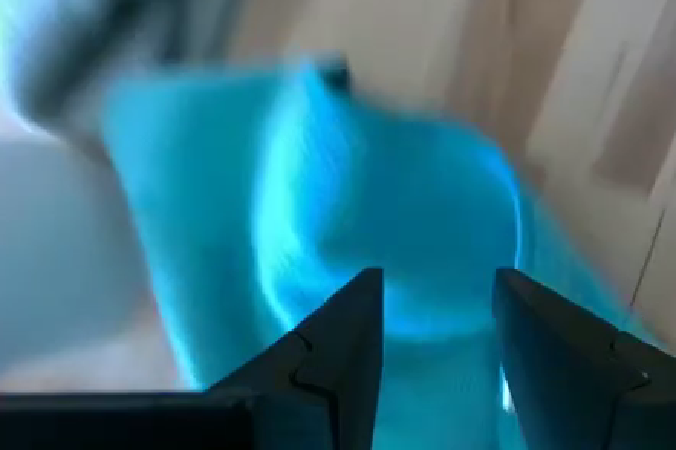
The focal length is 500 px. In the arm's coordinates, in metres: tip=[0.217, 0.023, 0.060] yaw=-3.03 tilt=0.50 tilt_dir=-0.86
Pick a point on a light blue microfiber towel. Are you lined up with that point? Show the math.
Light blue microfiber towel: at (317, 211)
Going straight down, the gripper lands at: (476, 276)
Offset right in the picture ≈ -0.045 m
Offset up in the picture ≈ 0.020 m
Picture right, in the arm's axes = (cos(yaw), sin(yaw)) = (cos(-3.03), sin(-3.03)) = (-0.994, -0.111)
Picture up, in the arm's axes = (-sin(yaw), cos(yaw)) = (0.111, -0.994)
Move = offset right × picture right + offset up × picture up = -0.045 × (-0.994, -0.111) + 0.020 × (0.111, -0.994) = (0.047, -0.015) m
New position = tip + move = (0.217, 0.023) + (0.047, -0.015) = (0.264, 0.008) m
Length of the move = √(0.047² + (-0.015)²) = 0.049 m
Lined up (within 0.02 m)? 0.049 ≥ 0.02, so no
